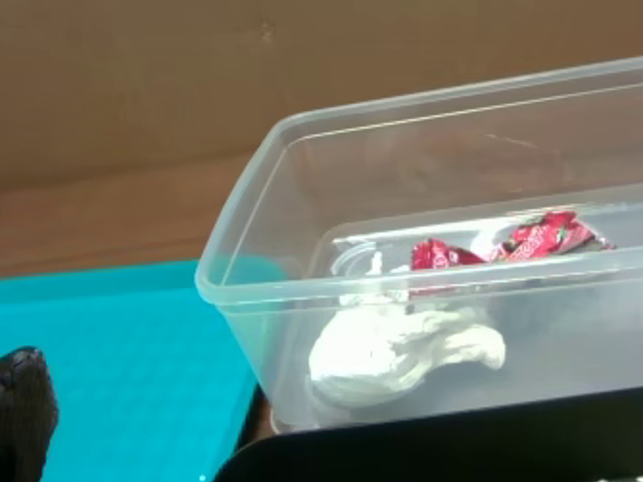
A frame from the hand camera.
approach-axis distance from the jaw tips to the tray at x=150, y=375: 21.7 cm
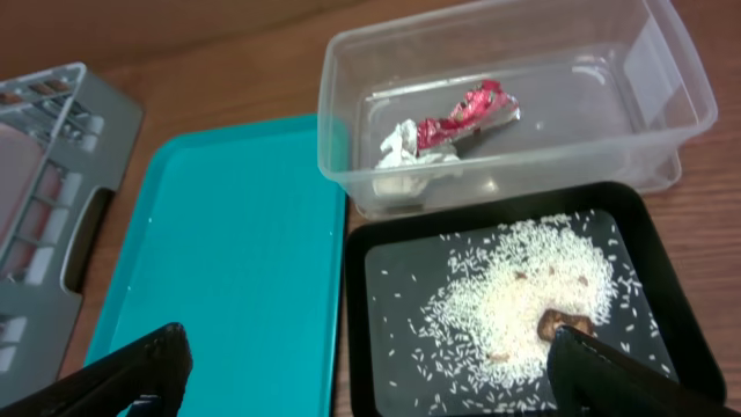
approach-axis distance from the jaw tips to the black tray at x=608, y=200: 25.1 cm
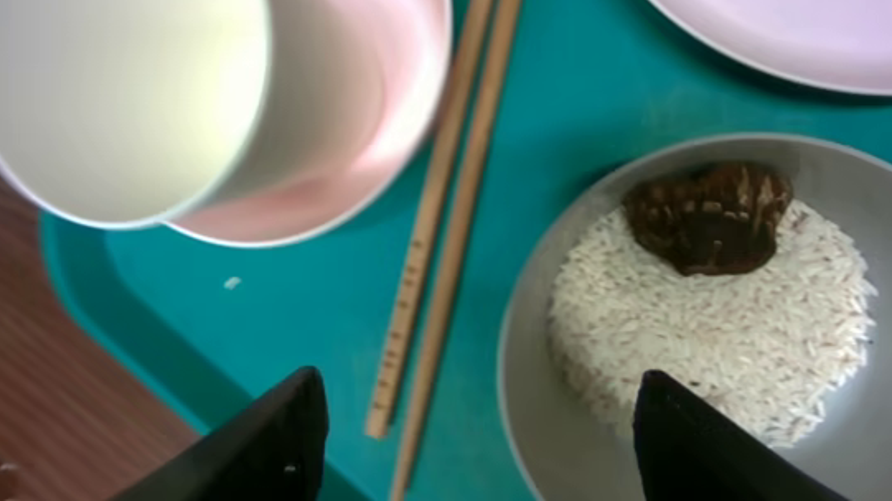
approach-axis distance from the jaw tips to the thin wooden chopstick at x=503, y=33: 11.2 cm
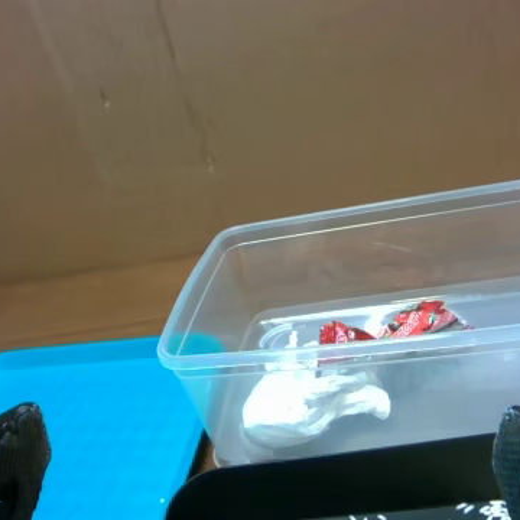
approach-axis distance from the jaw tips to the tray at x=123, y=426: 21.5 cm
